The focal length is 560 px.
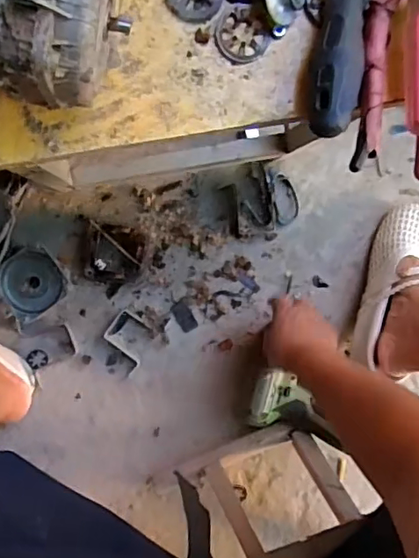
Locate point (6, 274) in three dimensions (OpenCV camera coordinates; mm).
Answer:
(-259, -6, 702)

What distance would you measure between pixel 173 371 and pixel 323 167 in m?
0.354

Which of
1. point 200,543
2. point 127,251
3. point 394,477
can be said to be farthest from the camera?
point 127,251

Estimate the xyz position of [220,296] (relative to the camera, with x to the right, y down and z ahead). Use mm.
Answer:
(16, 25, 774)

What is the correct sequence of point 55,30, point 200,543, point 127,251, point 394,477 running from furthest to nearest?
point 127,251 → point 200,543 → point 394,477 → point 55,30

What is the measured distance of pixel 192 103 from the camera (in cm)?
32.4

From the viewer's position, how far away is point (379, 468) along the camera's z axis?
0.395 metres

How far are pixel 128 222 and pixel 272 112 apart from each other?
17.37 inches

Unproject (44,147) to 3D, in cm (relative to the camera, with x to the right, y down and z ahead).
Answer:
(-9.5, -7.6, 31.9)

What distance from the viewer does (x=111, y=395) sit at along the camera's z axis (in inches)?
30.20

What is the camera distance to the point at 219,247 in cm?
76.8

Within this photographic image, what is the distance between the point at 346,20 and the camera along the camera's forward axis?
30.7cm

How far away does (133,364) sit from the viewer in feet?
2.513

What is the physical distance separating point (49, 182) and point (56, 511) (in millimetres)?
365

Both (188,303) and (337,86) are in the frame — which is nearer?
(337,86)

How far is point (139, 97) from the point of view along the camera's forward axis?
0.321 metres

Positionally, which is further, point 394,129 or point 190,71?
point 394,129

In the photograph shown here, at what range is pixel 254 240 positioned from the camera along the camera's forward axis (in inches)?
30.44

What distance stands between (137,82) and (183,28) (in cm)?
4.1

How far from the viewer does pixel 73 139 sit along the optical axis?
321 millimetres

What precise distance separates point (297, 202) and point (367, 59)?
0.457 m

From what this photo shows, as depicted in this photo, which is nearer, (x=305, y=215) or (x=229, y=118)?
(x=229, y=118)

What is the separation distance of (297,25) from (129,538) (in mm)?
384
